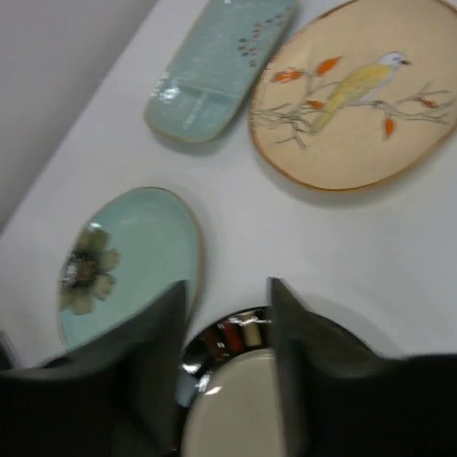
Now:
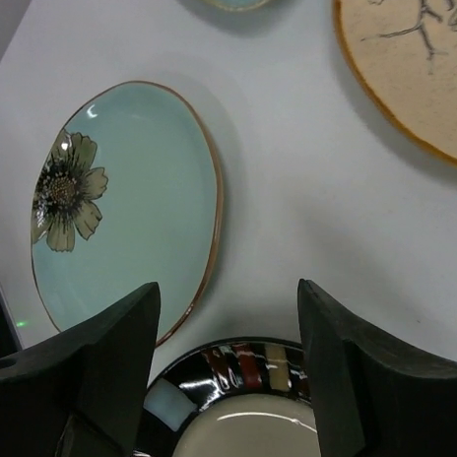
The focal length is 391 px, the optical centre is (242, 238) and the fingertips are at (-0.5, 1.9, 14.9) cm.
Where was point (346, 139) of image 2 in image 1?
[269, 196]
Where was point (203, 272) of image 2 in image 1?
[193, 300]
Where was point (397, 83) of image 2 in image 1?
[289, 161]
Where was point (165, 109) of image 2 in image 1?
[162, 202]
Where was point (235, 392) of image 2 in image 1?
[224, 360]
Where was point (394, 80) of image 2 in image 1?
[287, 160]
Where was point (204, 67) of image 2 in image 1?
[182, 177]
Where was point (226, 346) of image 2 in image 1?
[215, 326]
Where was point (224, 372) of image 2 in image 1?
[216, 347]
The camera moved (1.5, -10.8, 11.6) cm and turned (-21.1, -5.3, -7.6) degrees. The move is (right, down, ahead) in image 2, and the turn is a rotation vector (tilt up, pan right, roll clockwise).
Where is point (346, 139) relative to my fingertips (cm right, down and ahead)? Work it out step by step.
In image 1: (269, 196)
Lens distortion: small
With the camera's turn undone = (269, 196) rotated by (21.1, 5.3, 7.6) degrees = (328, 43)
Disparity in y = 43 − 139 = -96 px
Pixels from centre = 43 − 238 = -195 px
Depth = (focal length × move down − pixels from centre × move ahead) ÷ disparity = (391 × (-10.8) − (-195) × 11.6) ÷ (-96) = (-4222.8 − (-2262)) ÷ (-96) = -1960.8 ÷ (-96) = 20.4 cm
Right of the camera = (x − centre x) × depth ÷ focal length = (346 − 242) × 20.4 ÷ 391 = 5.4 cm
Down from the camera = (y − centre y) × depth ÷ focal length = (139 − 238) × 20.4 ÷ 391 = -5.2 cm
Offset = (right, down, depth) − fingertips = (5.4, -5.2, 20.4) − (-0.5, 1.9, 14.9) = (5.9, -7.1, 5.5) cm
If I closed now, would that point be between the fingertips? no
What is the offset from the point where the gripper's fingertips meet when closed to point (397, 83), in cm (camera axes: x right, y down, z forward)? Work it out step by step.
In image 1: (289, 161)
Lens distortion: small
With the camera's turn undone = (289, 161) rotated by (21.1, 5.3, 7.6) degrees = (359, 0)
Disparity in y = 0 − 83 = -83 px
Pixels from centre = 0 − 238 = -238 px
Depth = (focal length × move down − pixels from centre × move ahead) ÷ disparity = (391 × (-10.8) − (-238) × 11.6) ÷ (-83) = (-4222.8 − (-2760.8)) ÷ (-83) = -1462 ÷ (-83) = 17.6 cm
Right of the camera ≈ 7.1 cm
Down from the camera ≈ -7.1 cm
Offset = (right, down, depth) − fingertips = (7.1, -7.1, 17.6) − (-0.5, 1.9, 14.9) = (7.6, -9.0, 2.7) cm
If I closed now, would that point be between the fingertips? no
